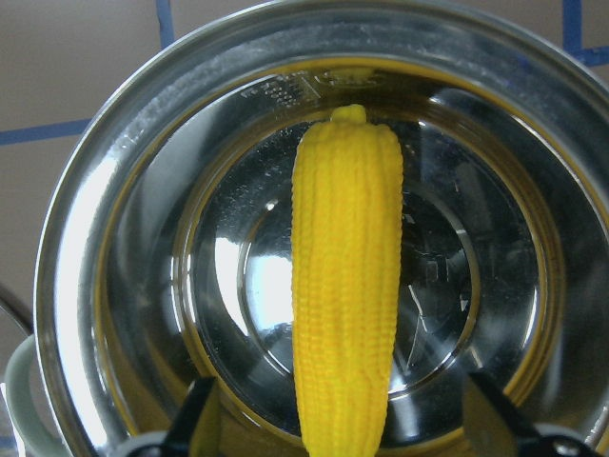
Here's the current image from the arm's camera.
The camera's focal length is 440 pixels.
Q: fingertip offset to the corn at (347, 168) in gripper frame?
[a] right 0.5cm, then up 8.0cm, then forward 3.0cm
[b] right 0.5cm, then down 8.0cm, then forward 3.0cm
[a]
